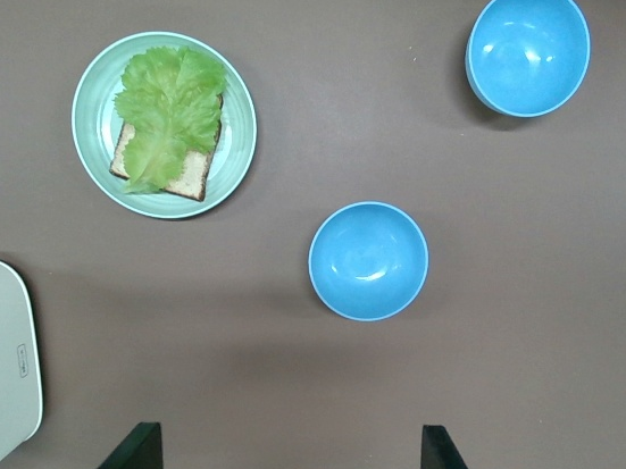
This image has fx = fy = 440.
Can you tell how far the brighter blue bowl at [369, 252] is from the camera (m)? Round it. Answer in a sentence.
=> The depth is 0.53 meters.
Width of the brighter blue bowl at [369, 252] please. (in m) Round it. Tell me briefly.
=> About 0.13 meters across.
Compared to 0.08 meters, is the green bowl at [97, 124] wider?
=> yes
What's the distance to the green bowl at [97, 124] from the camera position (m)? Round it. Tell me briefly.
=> Somewhere near 0.49 meters.
